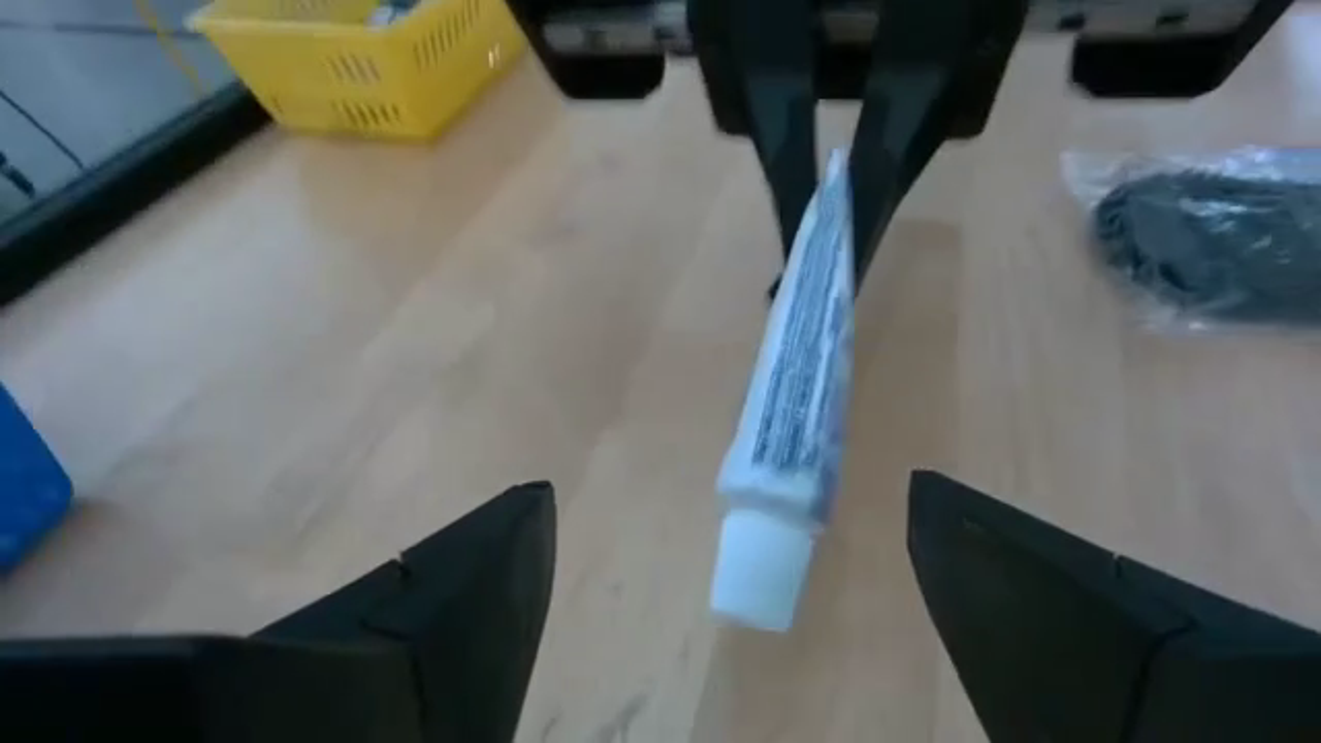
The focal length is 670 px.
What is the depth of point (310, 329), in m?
0.239
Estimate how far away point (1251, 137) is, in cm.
26.5
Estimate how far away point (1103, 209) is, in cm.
23.7
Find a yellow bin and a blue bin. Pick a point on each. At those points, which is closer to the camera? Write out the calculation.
Yellow bin: at (345, 75), depth ≈ 29.9 cm
Blue bin: at (34, 481), depth ≈ 18.1 cm
Compare the depths: 18.1 < 29.9
Closer to the camera: blue bin
